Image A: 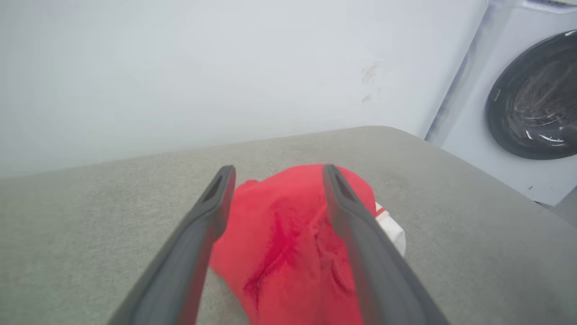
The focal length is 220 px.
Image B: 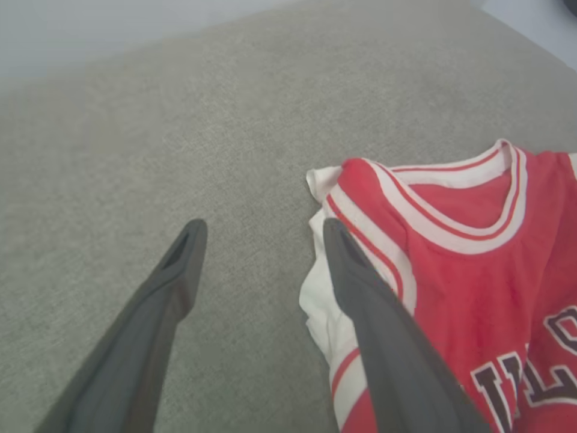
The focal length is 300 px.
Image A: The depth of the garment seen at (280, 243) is 17 cm.
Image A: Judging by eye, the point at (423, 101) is 95 cm from the camera.
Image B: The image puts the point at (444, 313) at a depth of 17 cm.
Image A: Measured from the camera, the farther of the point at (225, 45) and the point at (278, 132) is the point at (278, 132).
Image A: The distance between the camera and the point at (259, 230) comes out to 18 cm.
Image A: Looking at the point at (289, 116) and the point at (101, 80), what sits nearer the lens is the point at (101, 80).
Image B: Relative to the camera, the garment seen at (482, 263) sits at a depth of 19 cm.
